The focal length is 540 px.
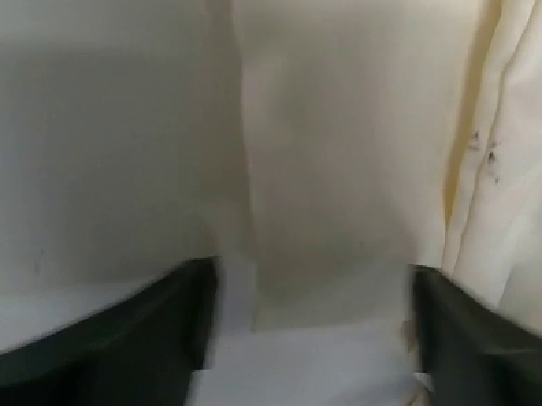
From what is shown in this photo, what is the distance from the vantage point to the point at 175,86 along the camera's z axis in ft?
0.408

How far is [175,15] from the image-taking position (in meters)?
0.116

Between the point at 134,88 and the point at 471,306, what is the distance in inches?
3.36

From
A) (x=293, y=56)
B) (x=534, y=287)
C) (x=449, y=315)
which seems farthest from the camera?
(x=534, y=287)

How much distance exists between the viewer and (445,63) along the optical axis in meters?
0.142

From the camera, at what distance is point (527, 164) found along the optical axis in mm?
151

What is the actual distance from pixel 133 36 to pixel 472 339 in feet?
0.294

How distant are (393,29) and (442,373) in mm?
82

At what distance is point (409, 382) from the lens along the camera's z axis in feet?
0.743

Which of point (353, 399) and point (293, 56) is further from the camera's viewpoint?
point (353, 399)

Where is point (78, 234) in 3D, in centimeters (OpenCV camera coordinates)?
(-4.6, 0.8, 13.4)

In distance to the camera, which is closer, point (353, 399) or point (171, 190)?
point (171, 190)

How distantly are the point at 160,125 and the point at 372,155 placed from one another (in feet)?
0.189

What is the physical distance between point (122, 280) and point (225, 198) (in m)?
0.035

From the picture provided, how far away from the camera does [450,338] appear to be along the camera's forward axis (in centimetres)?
10.5

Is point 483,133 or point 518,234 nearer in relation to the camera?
point 483,133

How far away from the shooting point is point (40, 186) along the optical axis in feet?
0.410

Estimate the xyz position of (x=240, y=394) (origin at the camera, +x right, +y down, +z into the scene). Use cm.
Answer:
(-1.0, 6.6, 18.7)

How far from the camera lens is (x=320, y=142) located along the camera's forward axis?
14.1 centimetres

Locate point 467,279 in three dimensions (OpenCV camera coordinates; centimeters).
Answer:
(6.6, 2.6, 17.5)

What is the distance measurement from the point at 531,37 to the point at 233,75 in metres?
0.078

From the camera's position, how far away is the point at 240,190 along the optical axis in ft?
0.474

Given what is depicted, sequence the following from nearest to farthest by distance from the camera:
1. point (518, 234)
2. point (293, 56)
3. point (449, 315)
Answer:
point (449, 315)
point (293, 56)
point (518, 234)
